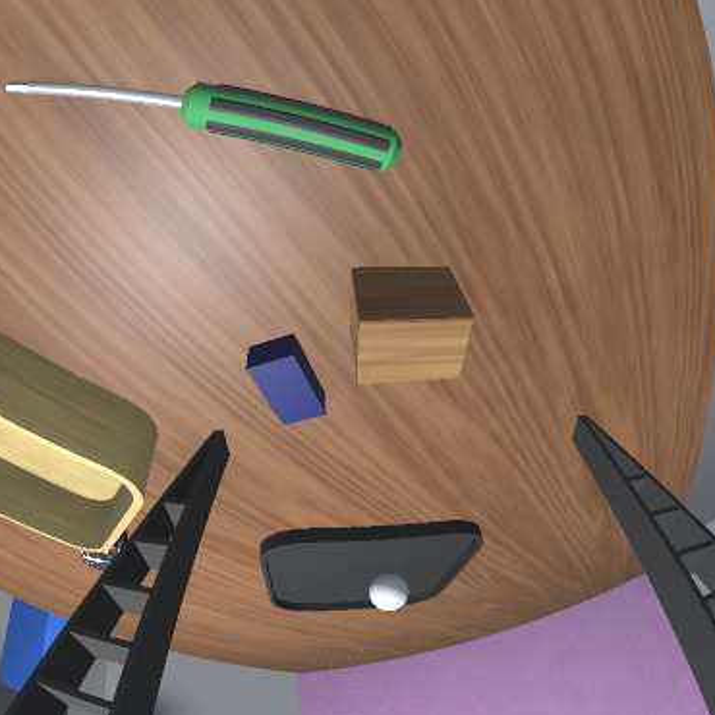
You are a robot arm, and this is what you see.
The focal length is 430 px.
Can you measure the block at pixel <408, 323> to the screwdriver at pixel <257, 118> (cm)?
approx. 8.3 centimeters
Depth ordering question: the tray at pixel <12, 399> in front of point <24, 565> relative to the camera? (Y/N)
Y
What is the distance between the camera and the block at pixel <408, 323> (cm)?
approx. 14.5 centimeters
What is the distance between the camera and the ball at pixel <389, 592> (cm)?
approx. 38.1 centimeters
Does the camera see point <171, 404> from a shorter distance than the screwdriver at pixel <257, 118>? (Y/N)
N
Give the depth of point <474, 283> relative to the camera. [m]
approx. 0.181 meters
